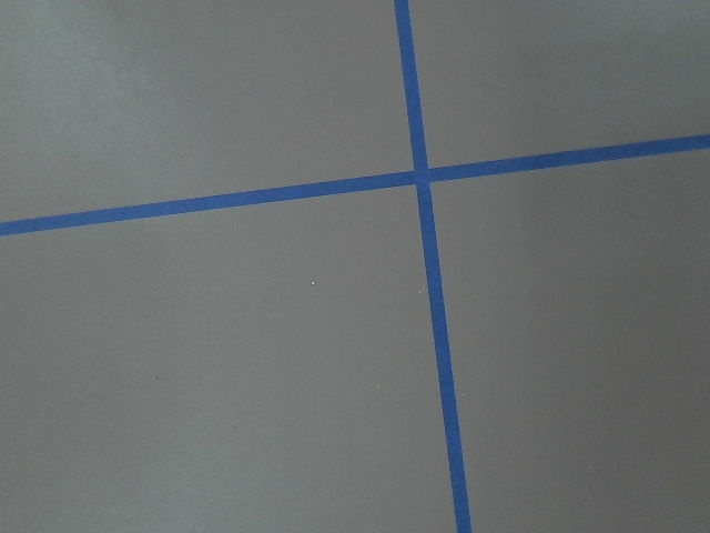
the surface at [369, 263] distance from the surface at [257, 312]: 9 centimeters
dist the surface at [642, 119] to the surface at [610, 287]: 12 centimeters
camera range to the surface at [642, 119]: 36 centimeters
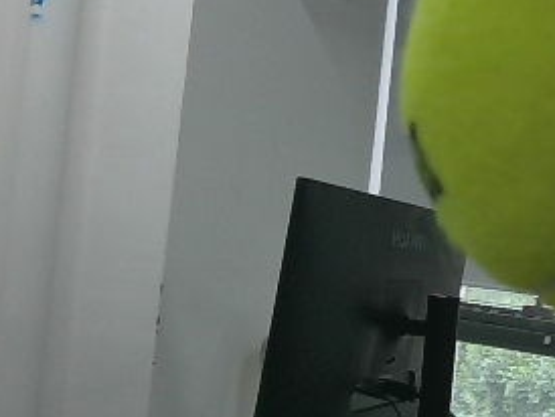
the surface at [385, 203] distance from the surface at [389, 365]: 22 centimeters
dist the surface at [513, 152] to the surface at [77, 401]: 241 centimeters
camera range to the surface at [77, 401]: 241 centimeters
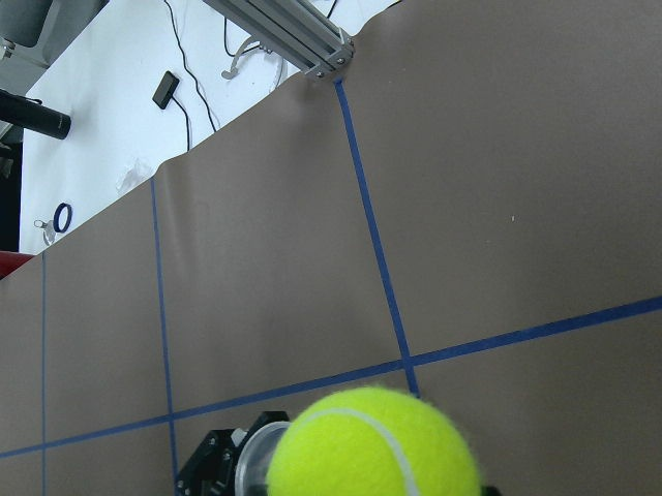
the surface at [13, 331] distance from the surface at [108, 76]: 65 centimeters
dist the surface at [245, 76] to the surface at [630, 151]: 67 centimeters
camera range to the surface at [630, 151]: 41 centimeters
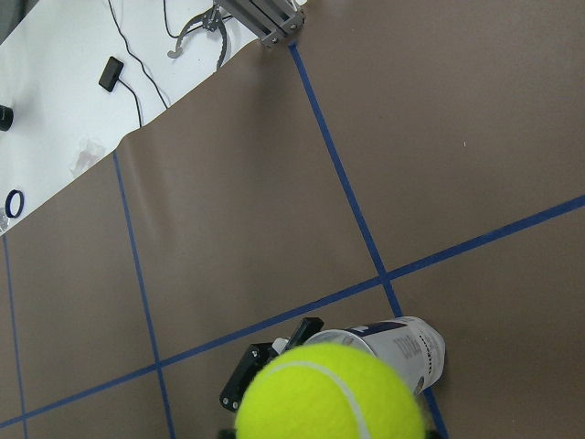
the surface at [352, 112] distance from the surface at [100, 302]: 56 centimeters
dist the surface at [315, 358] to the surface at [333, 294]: 38 centimeters
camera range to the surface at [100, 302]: 76 centimeters
